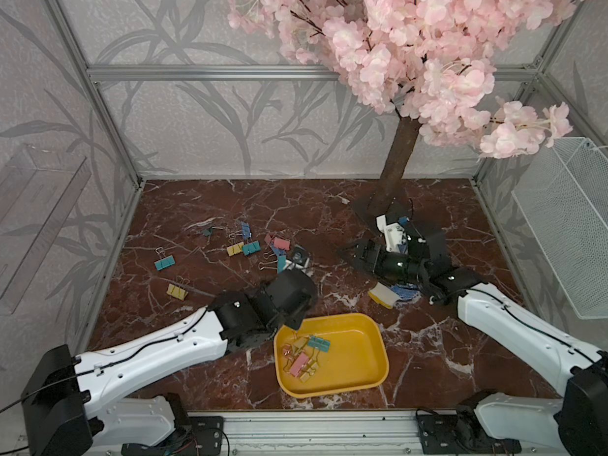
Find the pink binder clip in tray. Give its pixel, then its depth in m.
(297, 367), 0.801 m
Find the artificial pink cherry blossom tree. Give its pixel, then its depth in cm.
(403, 15), 48.1 cm
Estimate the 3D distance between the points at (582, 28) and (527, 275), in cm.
64.3
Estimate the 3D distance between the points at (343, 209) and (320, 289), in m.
0.30
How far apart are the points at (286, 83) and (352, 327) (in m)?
0.68
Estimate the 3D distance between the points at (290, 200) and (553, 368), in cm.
82.2
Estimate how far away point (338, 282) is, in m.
0.98
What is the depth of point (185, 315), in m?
0.93
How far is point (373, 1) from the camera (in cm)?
46.7
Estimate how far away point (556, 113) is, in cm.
47.5
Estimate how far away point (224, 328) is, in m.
0.51
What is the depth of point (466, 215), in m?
1.14
